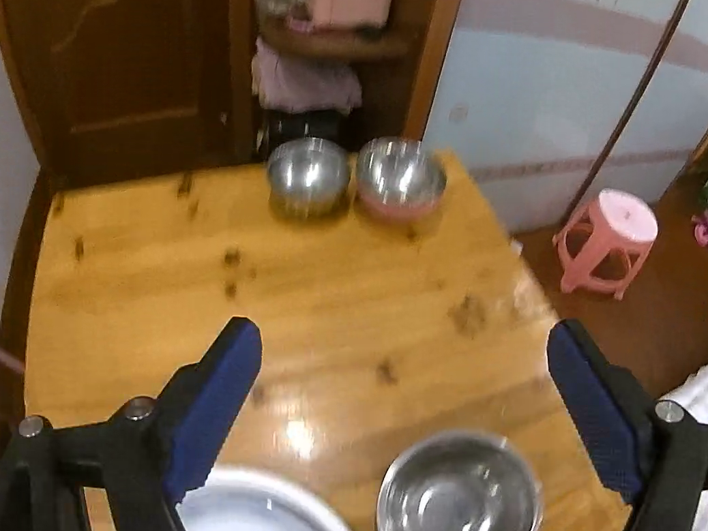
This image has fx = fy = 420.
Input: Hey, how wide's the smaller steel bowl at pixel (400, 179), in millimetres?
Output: It's about 119 millimetres across.
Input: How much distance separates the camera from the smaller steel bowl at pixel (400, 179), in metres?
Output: I'd say 0.586 metres.
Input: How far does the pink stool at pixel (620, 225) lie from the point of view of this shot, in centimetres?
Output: I'd estimate 124.1 centimetres.
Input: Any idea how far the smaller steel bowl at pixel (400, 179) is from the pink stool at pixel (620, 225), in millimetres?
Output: Roughly 975 millimetres.
